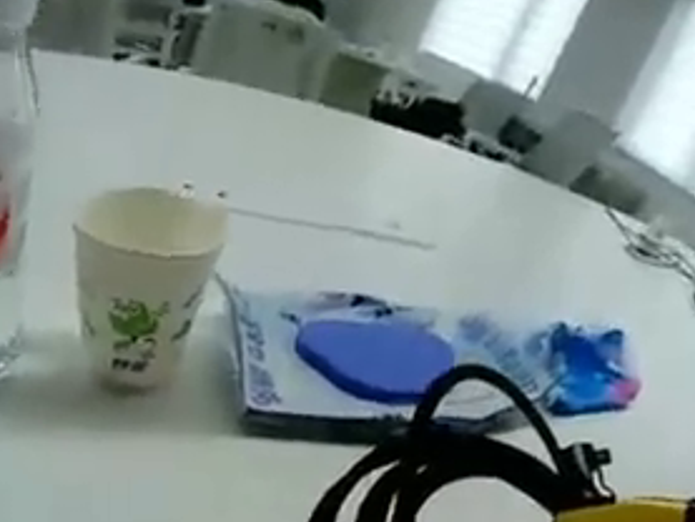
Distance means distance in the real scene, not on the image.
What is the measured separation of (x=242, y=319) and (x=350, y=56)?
3049 millimetres

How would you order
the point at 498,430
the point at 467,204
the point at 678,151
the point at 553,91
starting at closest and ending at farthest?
1. the point at 498,430
2. the point at 467,204
3. the point at 678,151
4. the point at 553,91

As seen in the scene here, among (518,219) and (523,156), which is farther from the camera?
(523,156)

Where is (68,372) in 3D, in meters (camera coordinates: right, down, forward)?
(-0.141, 0.052, 0.237)

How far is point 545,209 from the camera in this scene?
3.342 ft

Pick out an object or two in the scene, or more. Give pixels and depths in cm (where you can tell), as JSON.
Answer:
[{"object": "coiled black cable", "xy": [447, 465]}, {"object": "small crumpled blue wrapper", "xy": [580, 357], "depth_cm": 42.4}]

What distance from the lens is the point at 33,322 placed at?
0.256 meters

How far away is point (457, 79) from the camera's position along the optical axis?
13.017ft

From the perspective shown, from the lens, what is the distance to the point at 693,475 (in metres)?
0.352

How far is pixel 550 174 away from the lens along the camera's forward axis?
2.112 metres

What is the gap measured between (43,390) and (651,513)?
10.09 inches

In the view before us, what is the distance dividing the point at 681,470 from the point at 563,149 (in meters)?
1.996

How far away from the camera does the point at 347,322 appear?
0.349 meters

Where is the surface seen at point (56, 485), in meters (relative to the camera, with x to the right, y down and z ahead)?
(-0.122, 0.087, 0.180)

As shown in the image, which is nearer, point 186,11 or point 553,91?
point 186,11

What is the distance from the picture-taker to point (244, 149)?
2.096ft

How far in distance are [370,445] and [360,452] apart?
0.010m

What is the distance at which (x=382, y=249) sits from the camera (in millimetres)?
513
